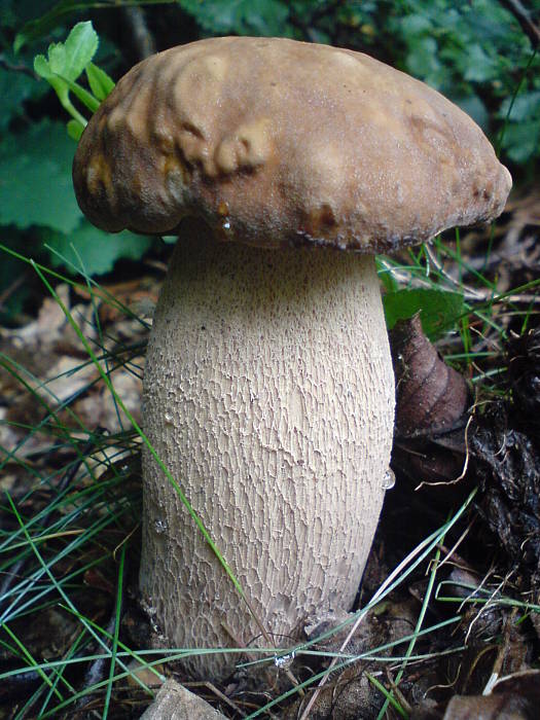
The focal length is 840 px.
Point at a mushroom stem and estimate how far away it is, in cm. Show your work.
Location: (263, 438)
Endpoints: (223, 676), (285, 250)
Size in the image = √((285 − 223)² + (676 − 250)²) = 430 px
Actual size ≈ 9.8 cm
Depth = focal length × actual size / size in the image = 840 × 9.8 / 430 = 19.1 cm
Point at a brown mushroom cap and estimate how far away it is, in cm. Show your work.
Location: (283, 148)
Endpoints: (82, 136), (508, 173)
Size in the image = √((508 − 82)² + (173 − 136)²) = 428 px
Actual size ≈ 8.4 cm
Depth = focal length × actual size / size in the image = 840 × 8.4 / 428 = 16.5 cm
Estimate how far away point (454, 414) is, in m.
0.225
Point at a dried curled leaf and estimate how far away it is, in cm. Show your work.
Location: (424, 384)
Endpoints: (405, 320), (438, 433)
Size in the image = √((438 − 405)² + (433 − 320)²) = 118 px
Actual size ≈ 3.1 cm
Depth = focal length × actual size / size in the image = 840 × 3.1 / 118 = 22.1 cm
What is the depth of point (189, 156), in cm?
16.3
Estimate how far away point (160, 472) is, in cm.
19.8
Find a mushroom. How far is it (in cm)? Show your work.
Location: (274, 310)
Endpoints: (222, 675), (294, 42)
Size in the image = √((294 − 222)² + (675 − 42)²) = 637 px
Actual size ≈ 14.1 cm
Depth = focal length × actual size / size in the image = 840 × 14.1 / 637 = 18.6 cm
